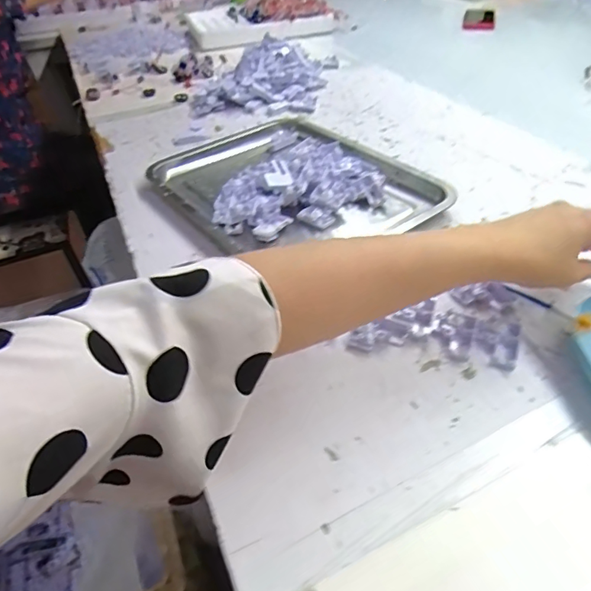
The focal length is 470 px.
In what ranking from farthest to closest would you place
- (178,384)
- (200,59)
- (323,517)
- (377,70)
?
(200,59) → (377,70) → (323,517) → (178,384)

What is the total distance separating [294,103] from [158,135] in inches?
9.31

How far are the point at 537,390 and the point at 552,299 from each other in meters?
0.108

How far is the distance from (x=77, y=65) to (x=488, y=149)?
0.950 m

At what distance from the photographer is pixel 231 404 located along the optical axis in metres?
0.298

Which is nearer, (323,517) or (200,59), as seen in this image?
(323,517)

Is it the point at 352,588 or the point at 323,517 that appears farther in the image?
the point at 323,517

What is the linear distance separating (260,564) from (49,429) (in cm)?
15.2

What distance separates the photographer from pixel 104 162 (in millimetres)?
705

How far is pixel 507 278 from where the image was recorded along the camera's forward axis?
0.339 meters

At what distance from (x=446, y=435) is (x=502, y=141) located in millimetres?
506

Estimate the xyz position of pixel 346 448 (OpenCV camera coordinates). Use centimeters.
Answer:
(3.7, 10.9, 33.4)

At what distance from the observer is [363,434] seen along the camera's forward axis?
34.2 centimetres

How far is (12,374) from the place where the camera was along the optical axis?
21.5cm

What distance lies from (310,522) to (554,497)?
0.510ft

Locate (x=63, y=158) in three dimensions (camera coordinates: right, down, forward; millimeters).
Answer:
(-560, -330, 1150)

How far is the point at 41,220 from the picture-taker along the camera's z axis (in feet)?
3.750

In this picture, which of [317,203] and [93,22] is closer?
[317,203]

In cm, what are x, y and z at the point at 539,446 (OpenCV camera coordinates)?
(16.8, 10.4, 32.0)

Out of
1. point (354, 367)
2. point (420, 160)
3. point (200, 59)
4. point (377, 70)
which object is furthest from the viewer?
point (200, 59)

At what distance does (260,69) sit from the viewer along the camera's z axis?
0.848m

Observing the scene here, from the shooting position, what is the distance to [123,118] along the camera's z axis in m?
0.832

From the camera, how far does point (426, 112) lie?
29.71 inches
